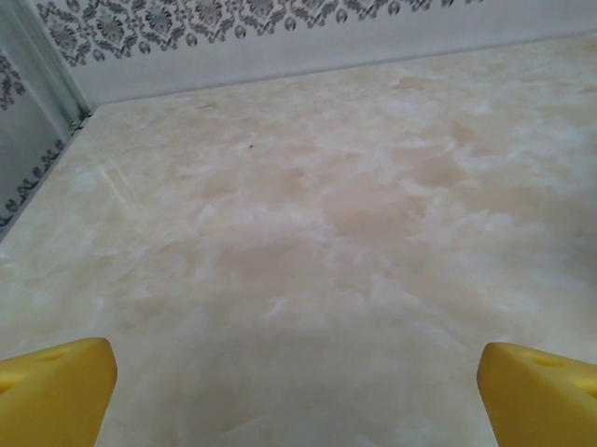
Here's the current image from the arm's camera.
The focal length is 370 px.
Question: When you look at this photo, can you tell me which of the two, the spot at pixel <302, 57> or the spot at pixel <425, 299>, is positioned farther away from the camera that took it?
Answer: The spot at pixel <302, 57>.

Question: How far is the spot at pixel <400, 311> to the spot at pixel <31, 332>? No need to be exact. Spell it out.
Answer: Twenty-three centimetres.

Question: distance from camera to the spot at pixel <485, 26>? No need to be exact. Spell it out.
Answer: Forty-three centimetres.

